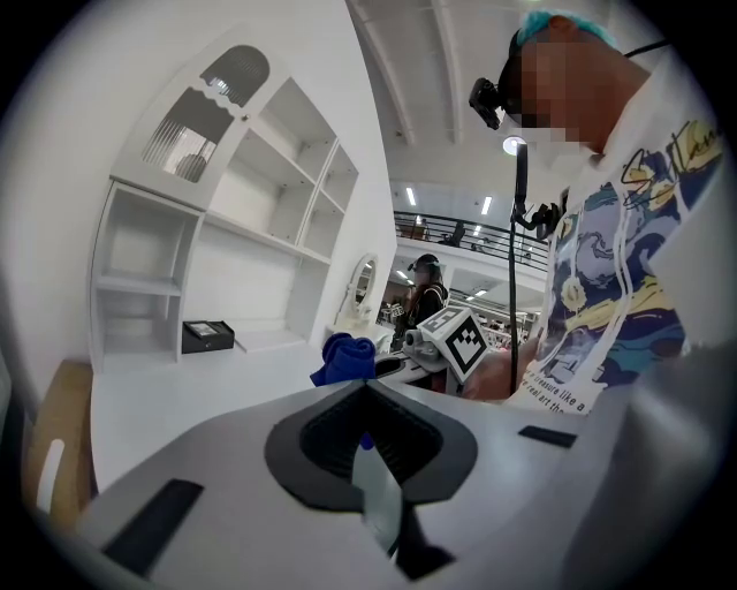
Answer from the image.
Prompt: is the small black box at (x=207, y=335) further away than 3 feet from cam
Response: no

Prompt: Camera-wise, the surface at (x=501, y=251) or the surface at (x=371, y=330), which is closer?
Response: Pretty sure it's the surface at (x=371, y=330).

Prompt: Could you estimate how far the surface at (x=320, y=262) is from the camera? No need to be exact.
Response: Looks like 3 feet.

Prompt: The surface at (x=450, y=407) closer than the surface at (x=486, y=182)?
Response: yes

Prompt: If I'm looking through this camera, how far away is the surface at (x=260, y=239)? No need to be exact.
Response: Its depth is about 2 feet.

Prompt: What's the distance from my viewpoint to the surface at (x=395, y=151)? No need to be exact.
Response: Looks like 13 feet.

